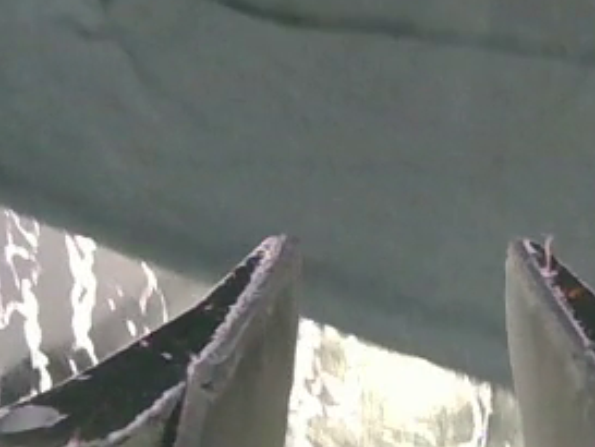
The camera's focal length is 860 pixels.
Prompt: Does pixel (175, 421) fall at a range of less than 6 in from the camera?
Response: Yep

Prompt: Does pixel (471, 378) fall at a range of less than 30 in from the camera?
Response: Yep

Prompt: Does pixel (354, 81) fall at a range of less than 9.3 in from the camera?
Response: Nope

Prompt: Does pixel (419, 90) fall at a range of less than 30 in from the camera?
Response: Yep

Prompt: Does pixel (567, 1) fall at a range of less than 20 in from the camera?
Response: Yep

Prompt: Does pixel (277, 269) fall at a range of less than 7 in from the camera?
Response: Yep

